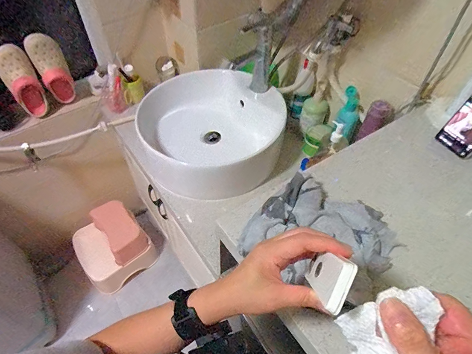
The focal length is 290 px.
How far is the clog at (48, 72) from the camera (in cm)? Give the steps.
Endpoints: (32, 33), (71, 103)
Actual size: about 30.1 cm
Size in the image = sqrt((71 - 32)^2 + (103 - 33)^2) = 80 px
Distance from the camera = focal length * actual size / size in the image = 290 * 30.1 / 80 = 109.1 cm
